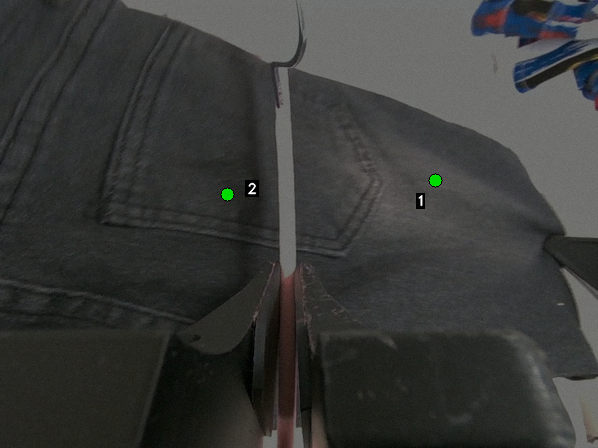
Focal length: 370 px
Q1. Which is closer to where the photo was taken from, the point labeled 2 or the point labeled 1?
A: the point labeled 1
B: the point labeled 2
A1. B

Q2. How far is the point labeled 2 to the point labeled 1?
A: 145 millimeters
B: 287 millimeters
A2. A

